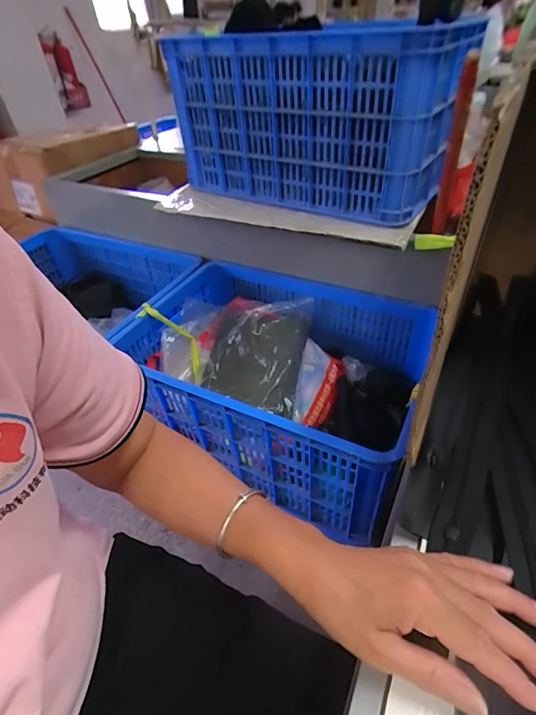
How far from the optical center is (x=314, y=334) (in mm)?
957

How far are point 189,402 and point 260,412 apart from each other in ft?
0.590

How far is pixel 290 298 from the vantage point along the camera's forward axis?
0.914m

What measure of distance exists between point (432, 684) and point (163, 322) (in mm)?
755

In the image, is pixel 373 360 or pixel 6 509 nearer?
pixel 6 509

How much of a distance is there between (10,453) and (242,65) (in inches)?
30.90

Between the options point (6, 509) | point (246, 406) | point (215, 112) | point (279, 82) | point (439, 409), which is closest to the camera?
point (6, 509)

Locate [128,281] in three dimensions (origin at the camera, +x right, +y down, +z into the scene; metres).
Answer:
(-0.436, -0.238, 1.210)

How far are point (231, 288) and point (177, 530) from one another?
747 mm

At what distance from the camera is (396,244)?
71.8 centimetres

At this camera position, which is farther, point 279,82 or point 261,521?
point 279,82

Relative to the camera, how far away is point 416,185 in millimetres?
743

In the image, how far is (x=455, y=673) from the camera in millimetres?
235

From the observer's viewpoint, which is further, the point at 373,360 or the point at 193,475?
the point at 373,360

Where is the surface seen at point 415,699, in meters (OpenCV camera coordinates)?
(0.096, 0.222, 0.254)

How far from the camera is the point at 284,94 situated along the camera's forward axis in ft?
2.323

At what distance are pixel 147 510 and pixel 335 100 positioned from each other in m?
0.718

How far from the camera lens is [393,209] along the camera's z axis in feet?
2.432

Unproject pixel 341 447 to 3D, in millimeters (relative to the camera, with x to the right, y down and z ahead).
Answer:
(109, 133, 574)

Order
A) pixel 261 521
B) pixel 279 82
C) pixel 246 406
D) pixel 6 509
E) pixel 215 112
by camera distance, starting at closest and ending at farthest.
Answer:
pixel 6 509
pixel 261 521
pixel 246 406
pixel 279 82
pixel 215 112

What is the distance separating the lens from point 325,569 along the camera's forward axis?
27.2 centimetres

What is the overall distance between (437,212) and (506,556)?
2.025 ft

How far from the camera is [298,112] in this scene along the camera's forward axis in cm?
71.0
